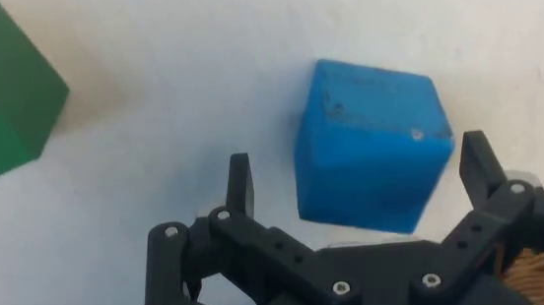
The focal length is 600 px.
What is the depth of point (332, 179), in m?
0.234
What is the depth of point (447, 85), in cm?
26.2
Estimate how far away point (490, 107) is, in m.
0.270
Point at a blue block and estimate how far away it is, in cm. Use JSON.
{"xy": [370, 147], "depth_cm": 22.4}
